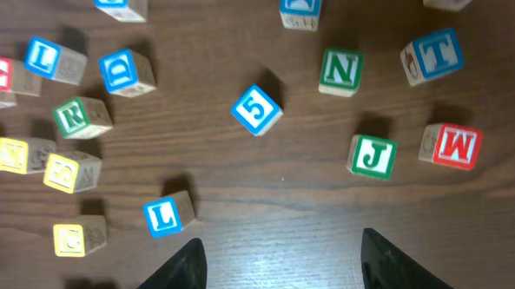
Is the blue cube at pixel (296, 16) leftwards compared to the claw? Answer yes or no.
no
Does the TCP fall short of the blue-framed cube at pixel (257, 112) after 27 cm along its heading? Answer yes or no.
no
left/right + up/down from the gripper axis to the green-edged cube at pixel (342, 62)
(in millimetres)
right 50 mm, up 47 mm
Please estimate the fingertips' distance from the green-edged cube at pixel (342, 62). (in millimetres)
168 mm
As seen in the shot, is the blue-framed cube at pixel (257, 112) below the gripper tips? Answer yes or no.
no
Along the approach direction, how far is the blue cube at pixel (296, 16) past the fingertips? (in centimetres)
17.2 cm
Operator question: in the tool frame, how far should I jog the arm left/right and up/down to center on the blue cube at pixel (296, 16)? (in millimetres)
right 16 mm, up 79 mm
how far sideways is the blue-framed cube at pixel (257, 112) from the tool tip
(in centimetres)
left 1.5 cm
